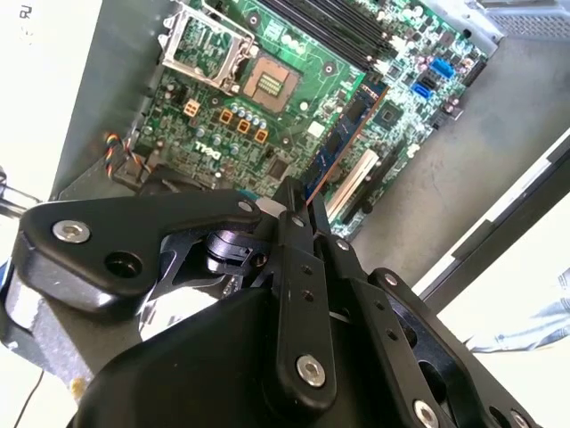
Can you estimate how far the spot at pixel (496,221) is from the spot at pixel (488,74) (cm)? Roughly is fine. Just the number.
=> 16
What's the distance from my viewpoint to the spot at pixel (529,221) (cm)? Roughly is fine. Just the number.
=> 21
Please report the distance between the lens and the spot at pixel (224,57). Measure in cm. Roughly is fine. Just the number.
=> 30
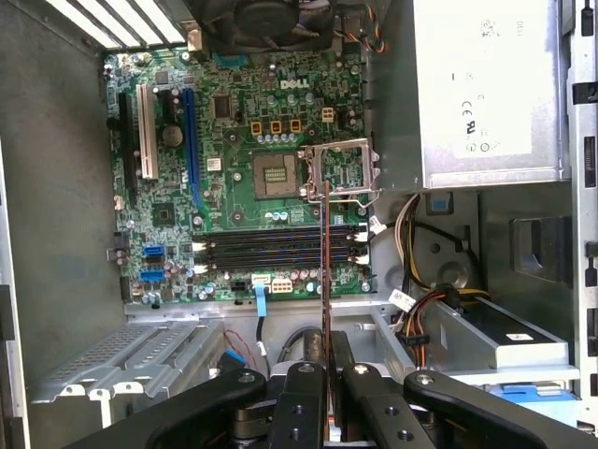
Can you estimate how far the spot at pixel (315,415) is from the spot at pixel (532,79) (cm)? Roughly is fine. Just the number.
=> 21
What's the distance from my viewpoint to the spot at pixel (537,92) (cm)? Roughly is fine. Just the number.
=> 20
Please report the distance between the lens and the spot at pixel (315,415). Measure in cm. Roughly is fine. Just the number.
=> 8
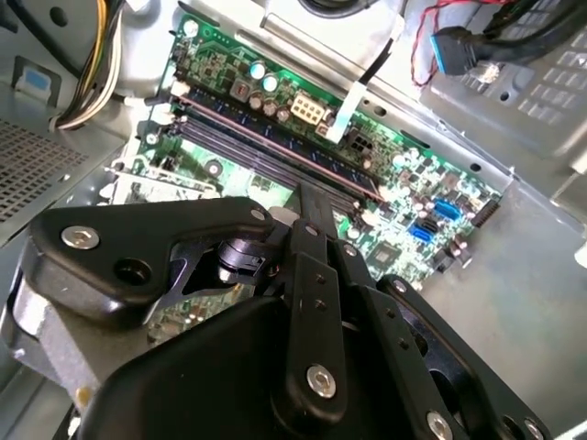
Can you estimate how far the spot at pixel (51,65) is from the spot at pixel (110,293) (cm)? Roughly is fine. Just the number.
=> 22
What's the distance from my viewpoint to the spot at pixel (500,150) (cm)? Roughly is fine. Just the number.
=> 15
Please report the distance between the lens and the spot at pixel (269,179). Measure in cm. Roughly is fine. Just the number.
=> 25
